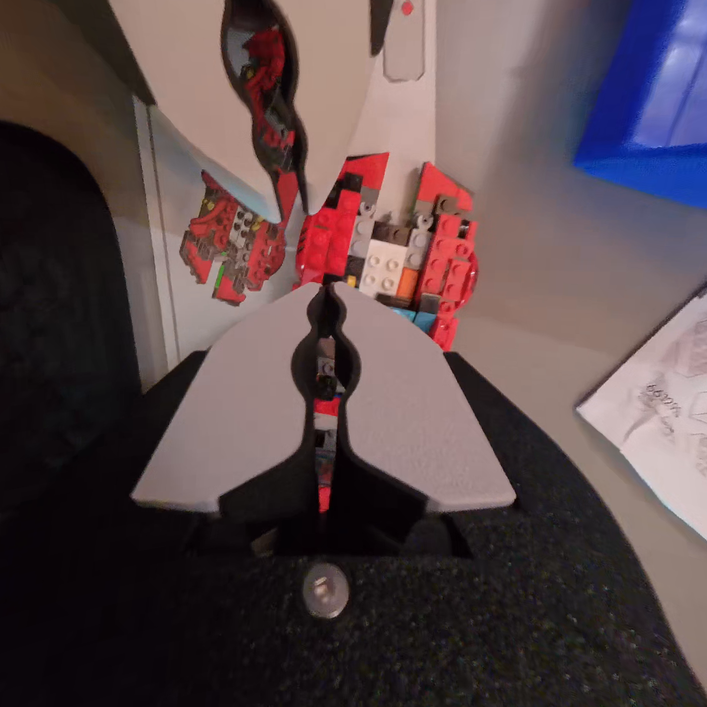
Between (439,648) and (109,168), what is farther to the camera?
(109,168)

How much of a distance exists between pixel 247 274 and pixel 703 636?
1.072ft

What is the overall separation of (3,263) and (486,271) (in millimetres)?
205

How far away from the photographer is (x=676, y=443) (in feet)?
0.70

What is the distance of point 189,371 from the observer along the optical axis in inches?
3.46

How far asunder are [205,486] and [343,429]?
2.6 cm

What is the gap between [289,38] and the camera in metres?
0.10

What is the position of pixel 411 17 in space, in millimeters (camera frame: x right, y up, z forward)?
(23, 138, 151)

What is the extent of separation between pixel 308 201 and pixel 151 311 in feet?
0.31

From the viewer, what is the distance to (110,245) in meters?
0.16

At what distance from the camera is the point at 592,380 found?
0.21 meters

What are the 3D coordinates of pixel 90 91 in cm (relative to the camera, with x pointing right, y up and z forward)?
(-11.0, 10.9, 15.0)

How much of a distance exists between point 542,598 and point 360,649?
2.3cm

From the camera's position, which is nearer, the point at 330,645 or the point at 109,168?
the point at 330,645

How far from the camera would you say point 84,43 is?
144 mm

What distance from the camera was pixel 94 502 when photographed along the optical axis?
6.4 centimetres

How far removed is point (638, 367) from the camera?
20.4 cm

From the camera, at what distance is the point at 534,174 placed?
175mm

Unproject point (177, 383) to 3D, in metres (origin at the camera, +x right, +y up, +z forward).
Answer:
(-0.038, -0.006, 0.085)

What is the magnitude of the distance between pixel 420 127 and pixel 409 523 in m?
0.16
